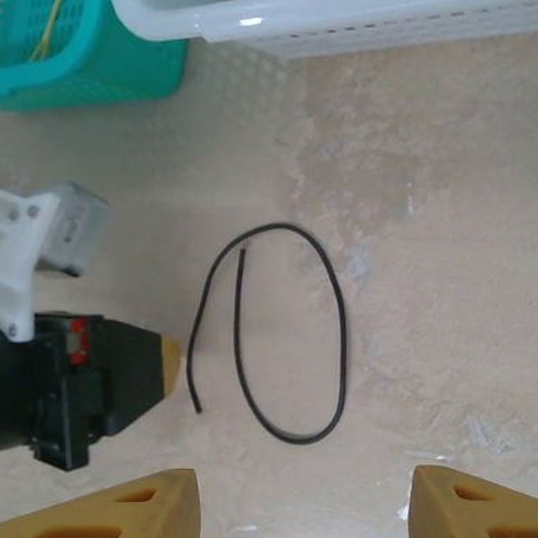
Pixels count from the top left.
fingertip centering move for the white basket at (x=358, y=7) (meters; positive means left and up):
[-0.018, 0.077]
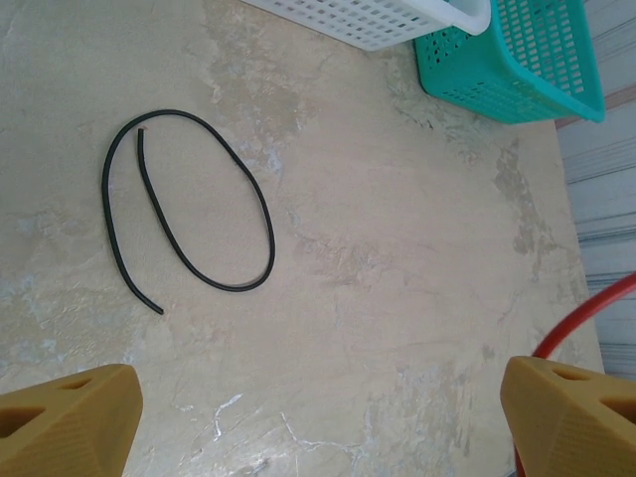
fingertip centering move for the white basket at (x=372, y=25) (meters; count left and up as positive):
[-0.045, 0.089]
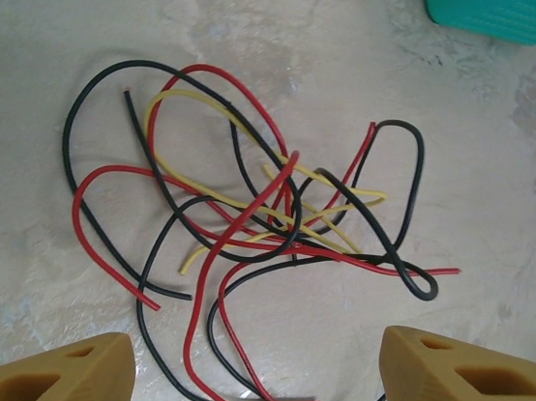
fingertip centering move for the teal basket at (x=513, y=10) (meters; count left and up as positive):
[-0.216, 0.084]
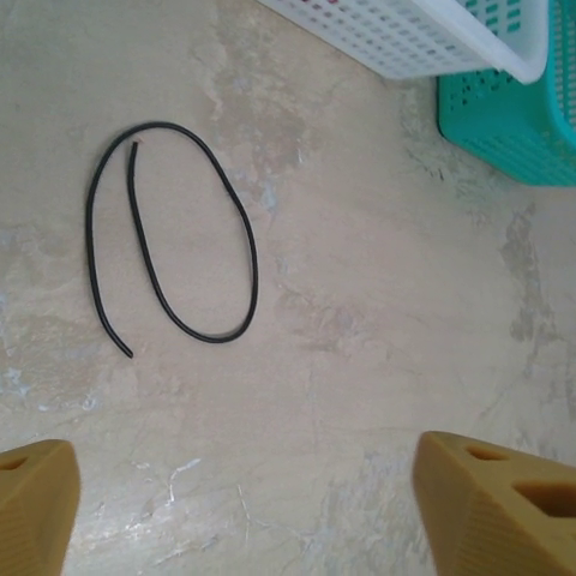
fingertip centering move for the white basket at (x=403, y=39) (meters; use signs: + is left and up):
[-0.105, 0.083]
